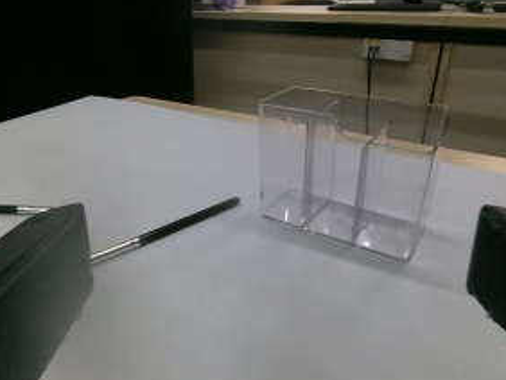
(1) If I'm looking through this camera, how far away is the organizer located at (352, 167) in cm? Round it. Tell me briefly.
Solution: 27 cm.
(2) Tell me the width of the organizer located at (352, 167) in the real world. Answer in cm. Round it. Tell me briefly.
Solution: Looks like 13 cm.
